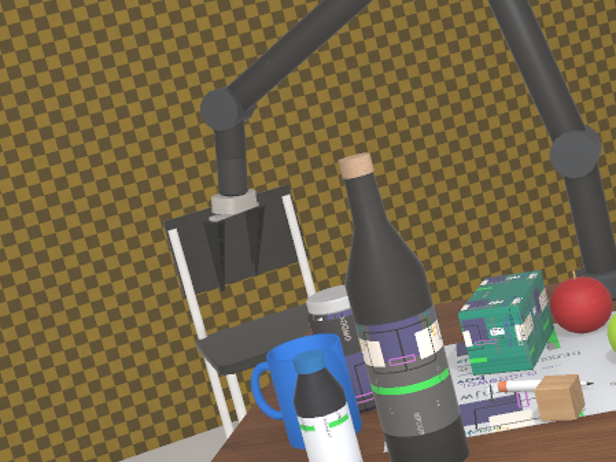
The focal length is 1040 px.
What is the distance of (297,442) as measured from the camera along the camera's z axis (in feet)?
3.671

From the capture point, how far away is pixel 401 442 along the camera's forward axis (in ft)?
3.206

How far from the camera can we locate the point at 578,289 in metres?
1.224

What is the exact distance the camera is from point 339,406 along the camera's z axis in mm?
977

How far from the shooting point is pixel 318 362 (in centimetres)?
97.5

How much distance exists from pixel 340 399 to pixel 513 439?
0.173 metres

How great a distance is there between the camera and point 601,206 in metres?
1.338

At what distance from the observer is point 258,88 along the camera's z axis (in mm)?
1449

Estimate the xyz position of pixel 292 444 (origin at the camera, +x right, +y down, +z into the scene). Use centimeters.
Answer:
(-1.6, 23.1, 112.9)

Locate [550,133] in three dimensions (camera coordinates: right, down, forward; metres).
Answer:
(0.309, -0.124, 1.336)

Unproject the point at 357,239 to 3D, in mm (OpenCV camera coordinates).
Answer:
(45, 8, 961)

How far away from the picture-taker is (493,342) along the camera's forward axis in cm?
118.3

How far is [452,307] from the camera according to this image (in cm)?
149.9

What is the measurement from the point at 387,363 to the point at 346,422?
0.238ft
